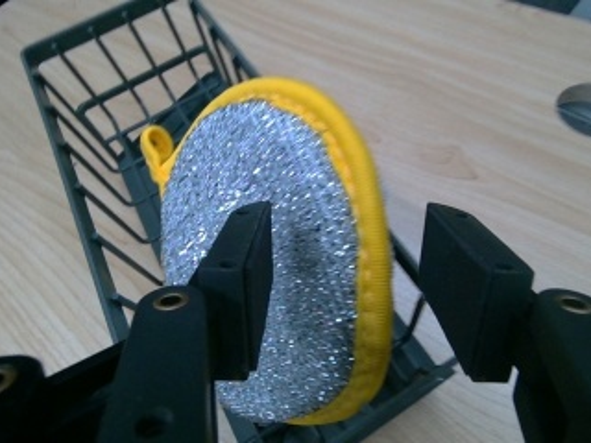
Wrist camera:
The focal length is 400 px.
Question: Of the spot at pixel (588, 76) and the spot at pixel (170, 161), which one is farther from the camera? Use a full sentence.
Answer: Of the spot at pixel (170, 161) and the spot at pixel (588, 76), the camera is farther from the spot at pixel (588, 76).

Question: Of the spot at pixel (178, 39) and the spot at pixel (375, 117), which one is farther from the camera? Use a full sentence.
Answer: Of the spot at pixel (375, 117) and the spot at pixel (178, 39), the camera is farther from the spot at pixel (375, 117).

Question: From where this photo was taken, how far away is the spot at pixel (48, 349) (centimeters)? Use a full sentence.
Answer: Seen from the camera, the spot at pixel (48, 349) lies at a depth of 23.9 centimetres.

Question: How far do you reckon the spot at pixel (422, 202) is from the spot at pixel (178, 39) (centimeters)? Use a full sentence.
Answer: As the crow flies, the spot at pixel (422, 202) to the spot at pixel (178, 39) is 17.4 centimetres.

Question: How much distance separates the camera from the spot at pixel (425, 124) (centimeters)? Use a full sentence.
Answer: In camera coordinates, the spot at pixel (425, 124) has a depth of 27.1 centimetres.

